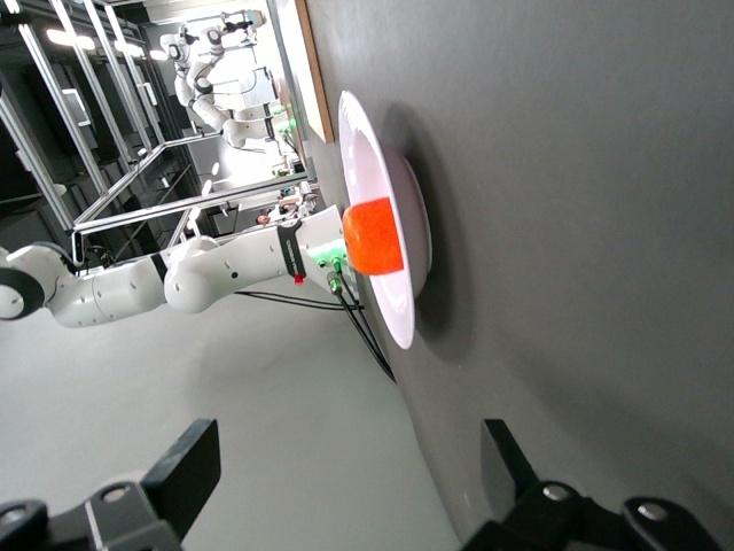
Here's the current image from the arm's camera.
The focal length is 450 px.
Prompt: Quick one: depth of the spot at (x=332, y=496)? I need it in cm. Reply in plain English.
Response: The spot at (x=332, y=496) lies at roughly 64.9 centimetres from the camera.

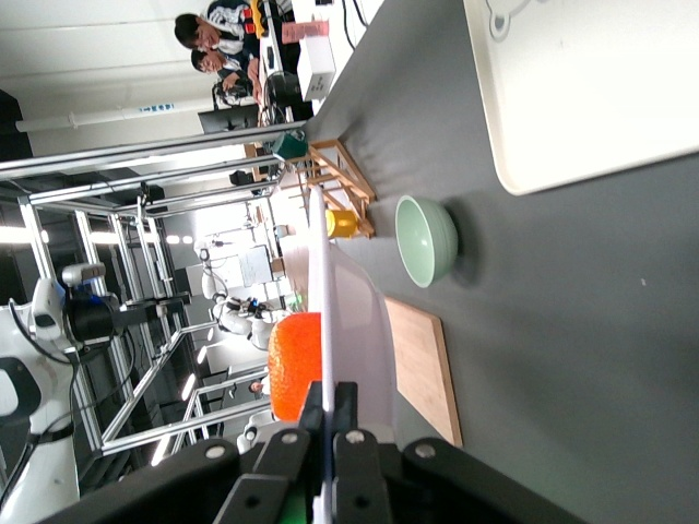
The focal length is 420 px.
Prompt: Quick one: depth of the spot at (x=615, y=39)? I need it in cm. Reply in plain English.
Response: The spot at (x=615, y=39) lies at roughly 30.1 centimetres from the camera.

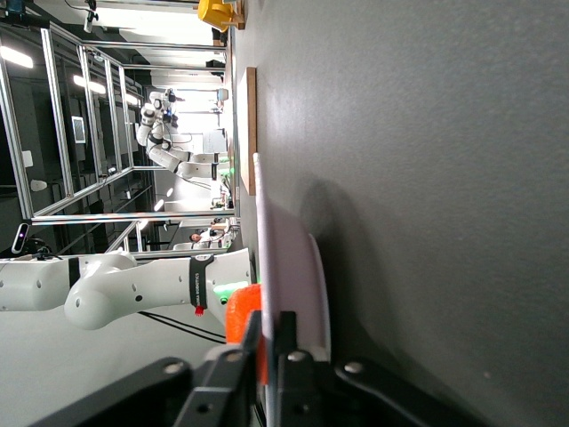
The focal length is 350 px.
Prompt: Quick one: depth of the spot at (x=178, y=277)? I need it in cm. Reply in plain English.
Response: The spot at (x=178, y=277) lies at roughly 75.6 centimetres from the camera.

